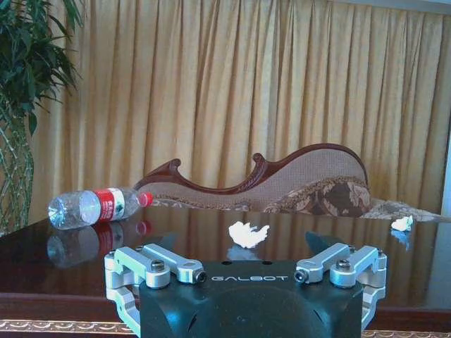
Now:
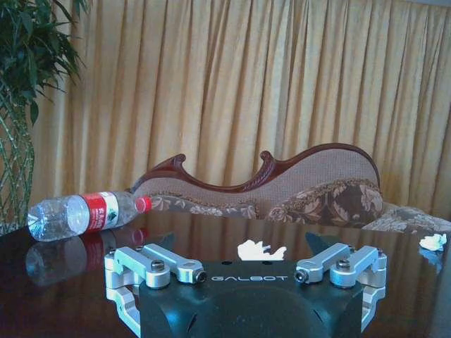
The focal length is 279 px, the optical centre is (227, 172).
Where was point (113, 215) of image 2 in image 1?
[120, 207]
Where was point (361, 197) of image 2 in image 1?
[349, 193]
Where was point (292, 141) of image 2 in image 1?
[283, 143]
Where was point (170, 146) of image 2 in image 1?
[165, 152]
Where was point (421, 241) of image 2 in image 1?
[393, 224]
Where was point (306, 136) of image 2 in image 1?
[296, 138]
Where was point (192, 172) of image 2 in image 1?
[188, 176]
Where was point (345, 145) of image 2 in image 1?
[334, 145]
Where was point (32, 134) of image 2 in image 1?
[31, 145]
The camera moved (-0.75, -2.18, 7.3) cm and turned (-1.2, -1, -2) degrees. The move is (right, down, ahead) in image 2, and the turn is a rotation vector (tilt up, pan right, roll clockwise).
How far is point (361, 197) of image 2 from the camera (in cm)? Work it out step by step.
Same point in image 1: (349, 193)
Lens distortion: small
Without the rotation = (349, 193) rotated by (1.2, 1, 2) degrees = (354, 192)
Shift in x = 354 - 361 = -7 px, too small to triangulate
Depth by eye: about 159.5 cm
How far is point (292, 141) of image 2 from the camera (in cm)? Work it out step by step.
Same point in image 1: (283, 143)
Lens distortion: small
Without the rotation = (283, 143) rotated by (1.2, 1, 2) degrees = (289, 139)
Shift in x = 289 - 292 = -3 px, too small to triangulate
Depth by eye: about 239.8 cm
